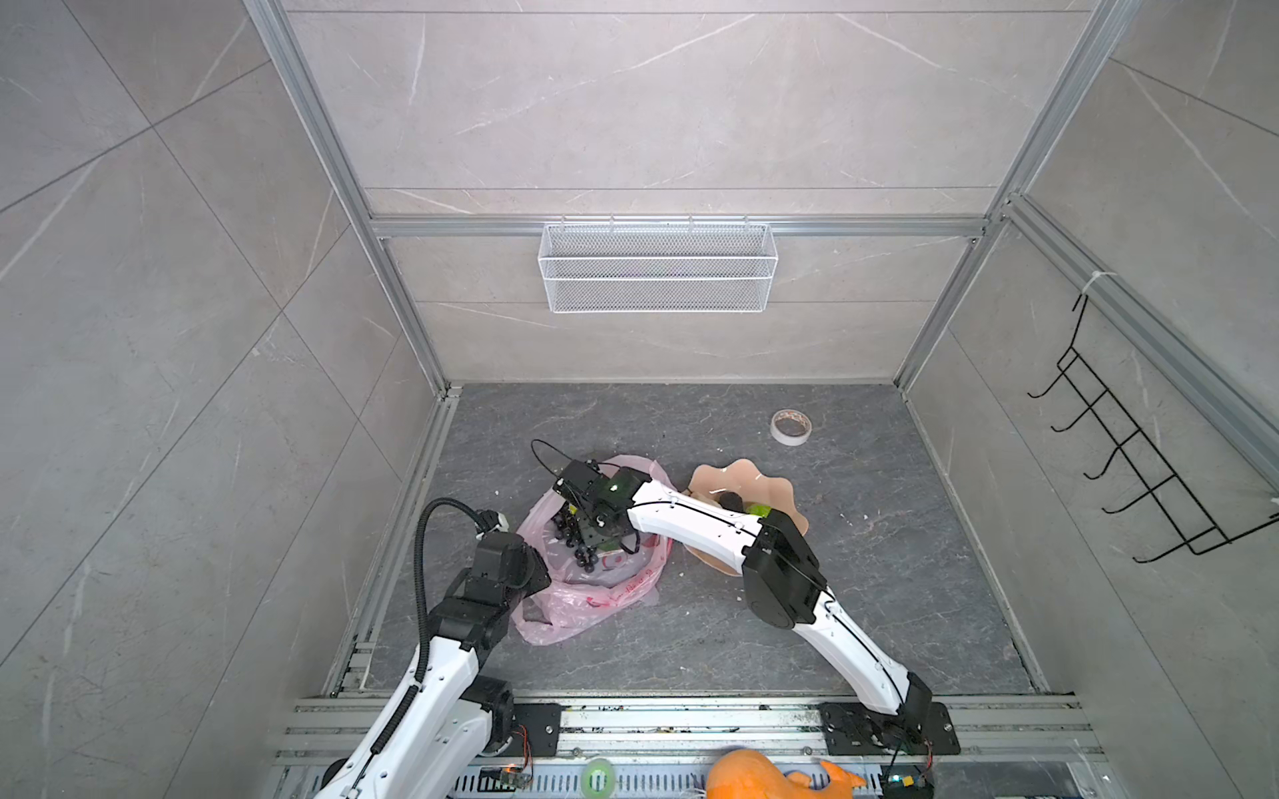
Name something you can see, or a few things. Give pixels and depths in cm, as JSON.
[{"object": "white tape roll", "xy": [777, 436], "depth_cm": 110.9}, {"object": "aluminium base rail", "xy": [314, 733], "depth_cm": 76.3}, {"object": "black wire hook rack", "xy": [1085, 380], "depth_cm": 75.7}, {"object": "white wire mesh basket", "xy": [583, 277], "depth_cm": 89.4}]
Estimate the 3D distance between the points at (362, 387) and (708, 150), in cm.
78.7
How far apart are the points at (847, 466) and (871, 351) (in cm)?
31.6
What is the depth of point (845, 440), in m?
1.13
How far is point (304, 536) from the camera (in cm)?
78.2
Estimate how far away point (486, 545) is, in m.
0.63
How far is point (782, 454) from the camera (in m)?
1.09
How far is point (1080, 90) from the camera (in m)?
0.75
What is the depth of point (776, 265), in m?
0.87
